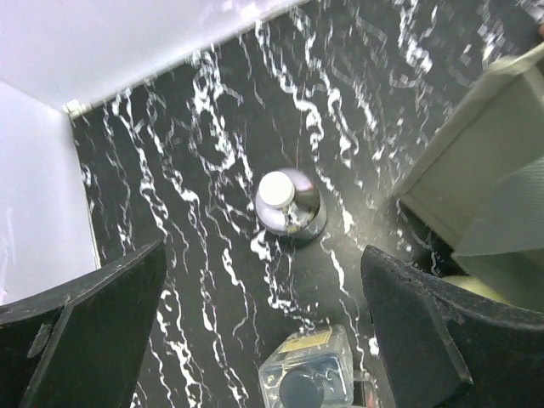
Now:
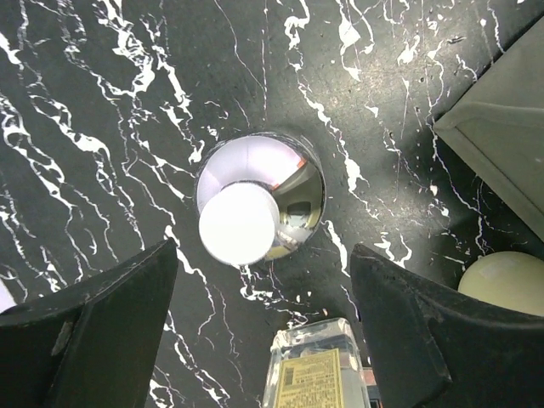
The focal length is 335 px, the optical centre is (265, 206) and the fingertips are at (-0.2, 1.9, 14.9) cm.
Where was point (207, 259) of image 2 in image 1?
[249, 273]
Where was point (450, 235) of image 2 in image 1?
[413, 264]
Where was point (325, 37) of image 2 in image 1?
[331, 145]
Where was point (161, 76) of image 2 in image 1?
[238, 161]
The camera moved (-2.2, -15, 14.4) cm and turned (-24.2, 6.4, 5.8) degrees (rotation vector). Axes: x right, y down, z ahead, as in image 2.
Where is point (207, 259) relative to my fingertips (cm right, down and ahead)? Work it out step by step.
Match in image 1: (249, 273)
Lens distortion: small
Without the rotation = (249, 273) rotated by (24.2, -6.4, -5.8) degrees = (210, 133)
Disparity in y = 133 - 259 = -126 px
Pixels from centre = 133 - 206 = -73 px
Depth = (focal length * move down - pixels from centre * move ahead) / disparity = (335 * (-15) - (-73) * 14.4) / (-126) = (-5025 - (-1051.2)) / (-126) = -3973.8 / (-126) = 31.5 cm
Right of the camera = (x - centre x) * depth / focal length = (207 - 265) * 31.5 / 335 = -5.5 cm
Down from the camera = (y - centre y) * depth / focal length = (259 - 206) * 31.5 / 335 = 5.0 cm
From the fingertips = (right, down, depth) - fingertips = (-5.5, 5.0, 31.5) - (-0.2, 1.9, 14.9) = (-5.3, 3.1, 16.6) cm
Between the fingers? no
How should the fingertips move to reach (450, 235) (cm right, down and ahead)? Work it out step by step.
Match in image 1: (413, 264)
Lens distortion: small
Without the rotation = (413, 264) rotated by (24.2, -6.4, -5.8) degrees = (371, 107)
Disparity in y = 107 - 235 = -128 px
Pixels from centre = 107 - 206 = -99 px
Depth = (focal length * move down - pixels from centre * move ahead) / disparity = (335 * (-15) - (-99) * 14.4) / (-128) = (-5025 - (-1425.6)) / (-128) = -3599.4 / (-128) = 28.1 cm
Right of the camera = (x - centre x) * depth / focal length = (450 - 265) * 28.1 / 335 = 15.5 cm
Down from the camera = (y - centre y) * depth / focal length = (235 - 206) * 28.1 / 335 = 2.4 cm
From the fingertips = (right, down, depth) - fingertips = (15.5, 2.4, 28.1) - (-0.2, 1.9, 14.9) = (15.7, 0.5, 13.2) cm
Between the fingers? no
